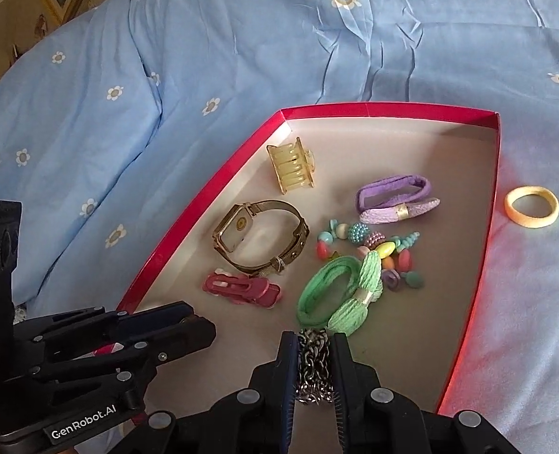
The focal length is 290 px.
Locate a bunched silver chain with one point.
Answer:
[312,369]

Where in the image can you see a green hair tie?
[342, 297]

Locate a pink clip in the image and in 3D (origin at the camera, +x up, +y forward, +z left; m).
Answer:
(241, 290), at (-0.038, 0.172, 0.024)

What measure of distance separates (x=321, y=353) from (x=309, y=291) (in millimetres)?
43

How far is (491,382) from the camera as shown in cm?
8.2

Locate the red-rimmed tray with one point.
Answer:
[486,206]

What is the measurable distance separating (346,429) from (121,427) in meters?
0.195

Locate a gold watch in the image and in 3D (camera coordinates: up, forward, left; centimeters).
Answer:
[260, 237], at (-0.7, 20.9, 1.4)

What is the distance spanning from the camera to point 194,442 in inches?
2.26

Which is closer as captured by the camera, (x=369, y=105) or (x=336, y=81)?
(x=369, y=105)

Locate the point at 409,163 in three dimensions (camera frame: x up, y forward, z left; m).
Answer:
(0.049, 0.195, -0.094)

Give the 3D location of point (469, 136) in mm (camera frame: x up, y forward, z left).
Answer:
(76, 182, -143)

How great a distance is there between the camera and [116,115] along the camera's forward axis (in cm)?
63.2

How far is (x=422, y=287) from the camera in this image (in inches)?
5.06

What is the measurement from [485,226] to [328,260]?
0.094 m

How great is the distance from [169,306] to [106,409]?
0.316ft

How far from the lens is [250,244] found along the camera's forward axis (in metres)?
0.209

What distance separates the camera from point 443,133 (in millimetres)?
197

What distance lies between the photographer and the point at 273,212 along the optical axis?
0.725 feet

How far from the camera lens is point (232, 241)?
205 mm

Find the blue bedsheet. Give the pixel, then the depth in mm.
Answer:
(257, 36), 448 mm

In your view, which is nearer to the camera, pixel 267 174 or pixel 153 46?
pixel 267 174

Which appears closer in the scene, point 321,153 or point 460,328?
point 460,328
